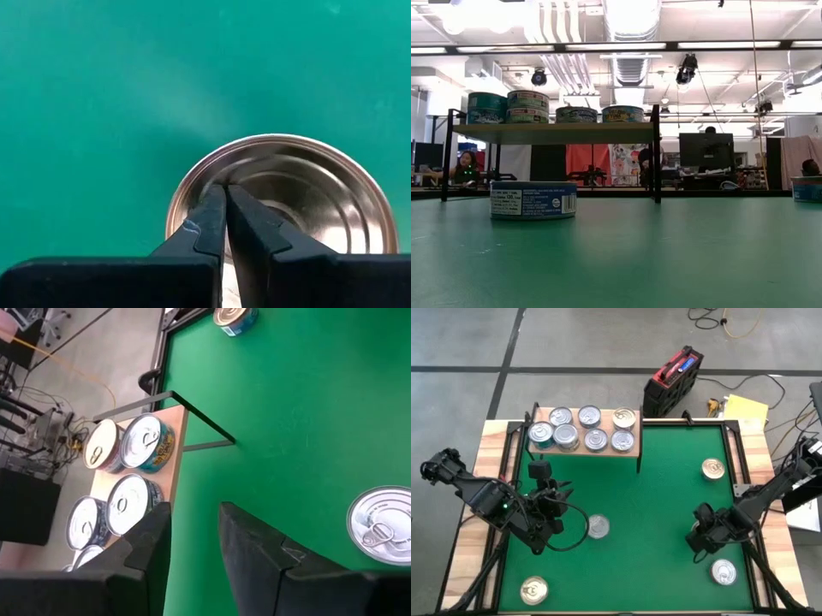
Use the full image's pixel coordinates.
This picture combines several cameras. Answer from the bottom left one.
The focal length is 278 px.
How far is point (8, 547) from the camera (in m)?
3.069
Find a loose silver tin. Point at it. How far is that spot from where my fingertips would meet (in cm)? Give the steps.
Where the fingertips would meet: at (196, 512), depth: about 11.0 cm
Loose silver tin: at (389, 525), depth: about 29.9 cm
Forward = object depth - fingertip depth = 29.9 - 11.0 = 18.9 cm
Right of the fingertips: about 22.9 cm
Down from the fingertips: about 4.8 cm
Distance = sqrt(forward^2 + right^2 + down^2) = sqrt(18.9^2 + 22.9^2 + 4.8^2) = 30.1 cm
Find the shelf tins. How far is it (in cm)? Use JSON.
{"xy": [147, 443], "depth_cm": 38.8}
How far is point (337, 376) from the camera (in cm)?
41.9
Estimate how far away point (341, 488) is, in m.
0.368
